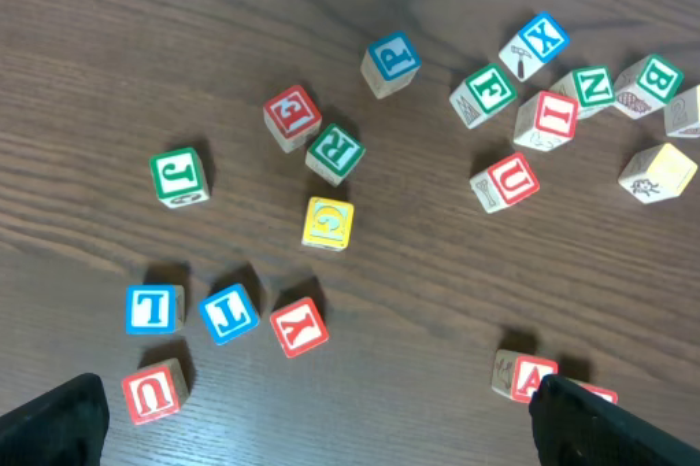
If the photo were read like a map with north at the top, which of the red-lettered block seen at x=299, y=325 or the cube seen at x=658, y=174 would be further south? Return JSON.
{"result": "the red-lettered block"}
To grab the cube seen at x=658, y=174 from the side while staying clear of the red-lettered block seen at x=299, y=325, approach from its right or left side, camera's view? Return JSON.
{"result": "right"}
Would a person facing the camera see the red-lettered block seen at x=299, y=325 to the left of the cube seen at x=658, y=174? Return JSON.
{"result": "no"}
